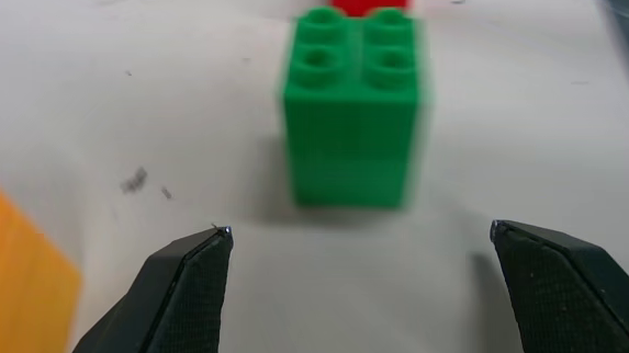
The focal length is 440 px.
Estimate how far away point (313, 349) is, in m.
0.093
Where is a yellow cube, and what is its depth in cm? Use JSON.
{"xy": [25, 282], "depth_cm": 8.5}
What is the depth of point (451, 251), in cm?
10.7
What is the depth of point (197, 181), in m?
0.122
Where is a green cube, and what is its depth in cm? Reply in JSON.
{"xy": [352, 79], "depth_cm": 9.1}
